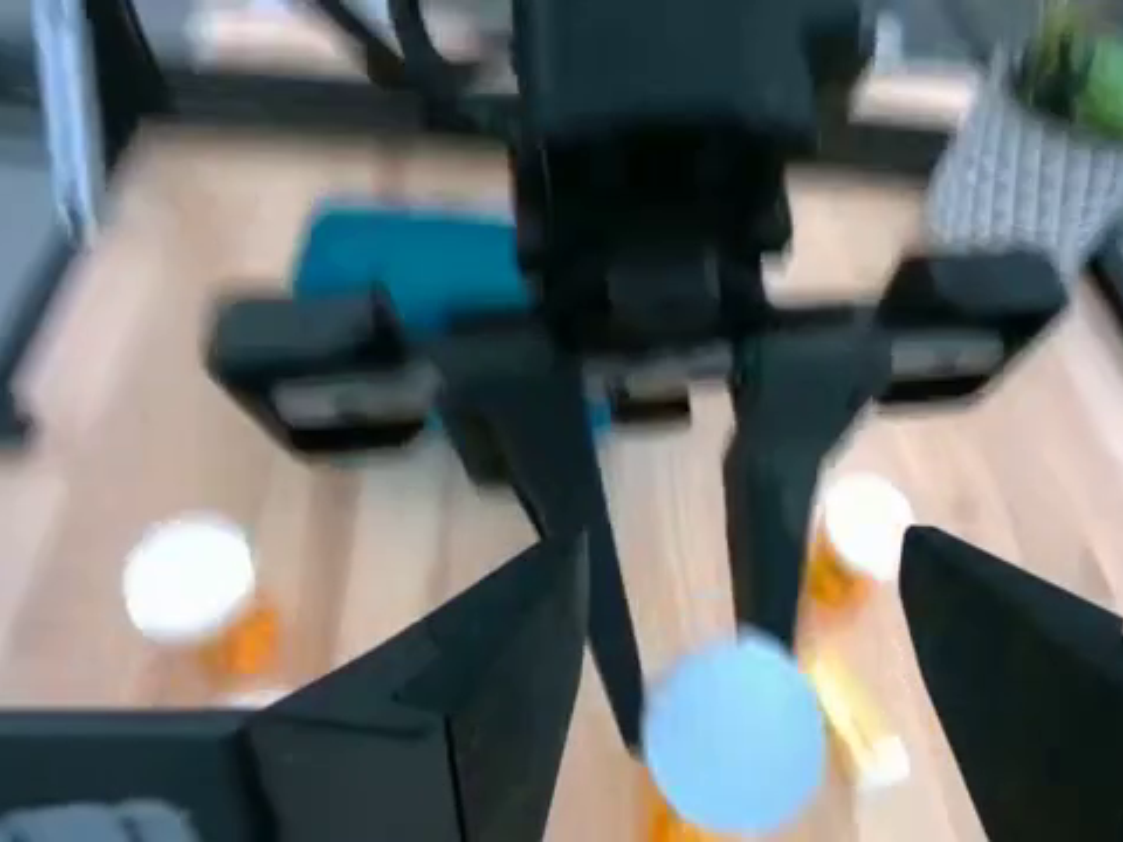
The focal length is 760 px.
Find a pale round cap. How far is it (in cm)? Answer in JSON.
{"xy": [738, 735], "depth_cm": 11.0}
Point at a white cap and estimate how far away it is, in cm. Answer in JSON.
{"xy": [190, 574], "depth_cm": 29.6}
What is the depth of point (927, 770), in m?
0.361
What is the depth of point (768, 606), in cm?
15.1
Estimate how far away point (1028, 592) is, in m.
0.082
